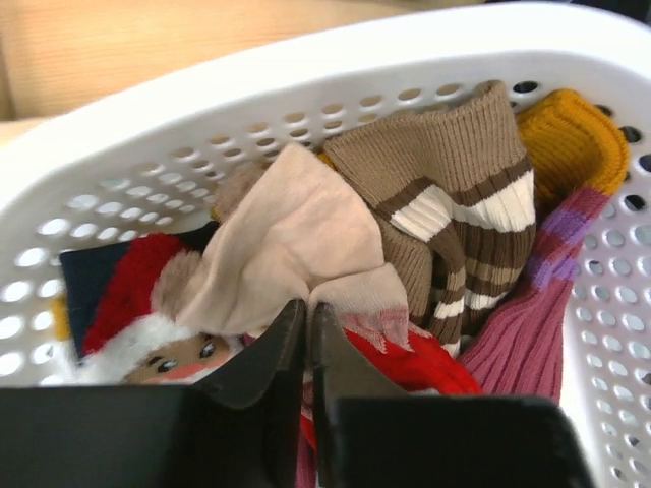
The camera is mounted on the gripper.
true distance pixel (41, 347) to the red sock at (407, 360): 124 millimetres
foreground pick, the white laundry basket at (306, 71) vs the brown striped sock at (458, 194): The white laundry basket
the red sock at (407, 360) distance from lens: 133 millimetres
